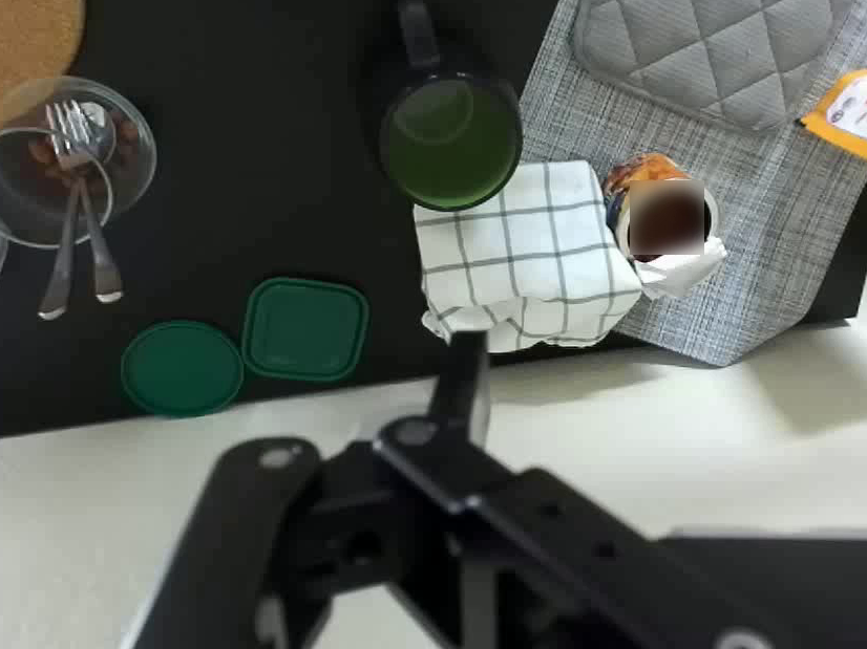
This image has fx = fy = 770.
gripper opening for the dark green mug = 105mm.
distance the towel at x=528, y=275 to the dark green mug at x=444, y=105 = 168mm.
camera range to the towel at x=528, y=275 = 587mm.
